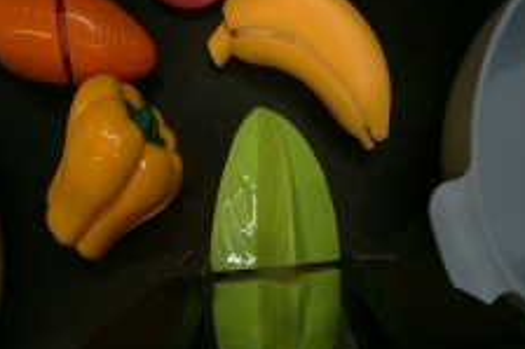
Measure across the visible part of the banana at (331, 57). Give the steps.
True size: about 7.9 cm
Edge pixels: (229, 0), (390, 90)
Apparent size = sqrt((390 - 229)^2 + (90 - 0)^2) = 184 px
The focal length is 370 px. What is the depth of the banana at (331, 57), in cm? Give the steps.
Distance from the camera = focal length * true size / apparent size = 370 * 7.9 / 184 = 15.9 cm
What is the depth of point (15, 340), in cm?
17.7
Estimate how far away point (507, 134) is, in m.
0.187
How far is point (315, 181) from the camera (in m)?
0.122
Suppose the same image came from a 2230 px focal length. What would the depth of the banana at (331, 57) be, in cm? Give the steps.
Distance from the camera = focal length * true size / apparent size = 2230 * 7.9 / 184 = 95.7 cm
